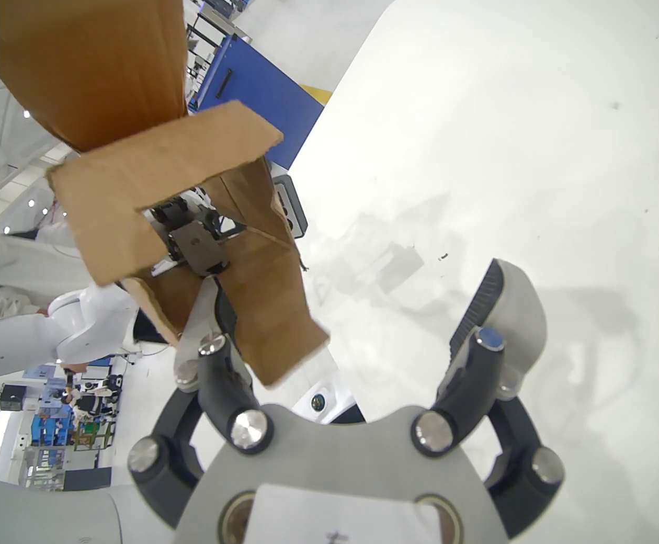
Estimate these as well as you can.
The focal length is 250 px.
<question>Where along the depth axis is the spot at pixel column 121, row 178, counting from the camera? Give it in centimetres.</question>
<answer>8.9 cm</answer>
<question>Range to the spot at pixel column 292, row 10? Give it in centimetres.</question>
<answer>342.4 cm</answer>
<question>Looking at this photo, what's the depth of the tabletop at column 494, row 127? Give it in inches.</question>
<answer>10.9 in</answer>
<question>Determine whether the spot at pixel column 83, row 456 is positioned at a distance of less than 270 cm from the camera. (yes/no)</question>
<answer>no</answer>
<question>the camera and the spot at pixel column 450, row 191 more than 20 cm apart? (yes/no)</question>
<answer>yes</answer>
